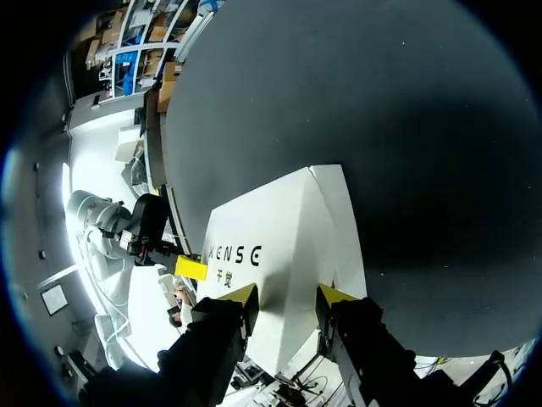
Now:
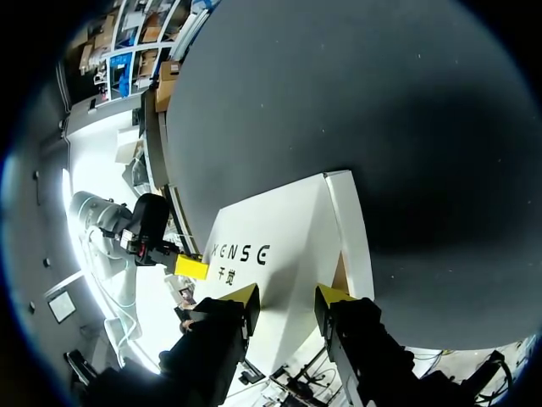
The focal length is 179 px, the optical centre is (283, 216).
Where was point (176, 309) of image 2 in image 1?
[169, 310]
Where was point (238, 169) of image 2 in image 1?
[230, 168]
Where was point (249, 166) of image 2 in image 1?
[241, 165]
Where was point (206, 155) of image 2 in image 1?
[201, 154]
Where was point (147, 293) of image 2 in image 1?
[141, 293]
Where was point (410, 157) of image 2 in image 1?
[403, 151]
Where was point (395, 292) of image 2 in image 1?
[389, 298]
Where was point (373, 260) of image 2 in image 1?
[366, 264]
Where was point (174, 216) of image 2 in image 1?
[170, 217]
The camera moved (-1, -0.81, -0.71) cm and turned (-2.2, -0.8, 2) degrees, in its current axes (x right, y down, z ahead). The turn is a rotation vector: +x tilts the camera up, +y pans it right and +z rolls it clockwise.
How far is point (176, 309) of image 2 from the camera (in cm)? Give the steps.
Same point in image 1: (169, 310)
Lens distortion: too large to triangulate
Estimated depth ≈ 247.9 cm
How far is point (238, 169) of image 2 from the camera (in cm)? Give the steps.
Same point in image 1: (230, 168)
Lens distortion: small
Without the rotation = (230, 168) rotated by (2.2, 0.8, -2) degrees = (230, 163)
Disparity in x = 230 - 238 = -8 px, too small to triangulate
Estimated depth ≈ 26.8 cm
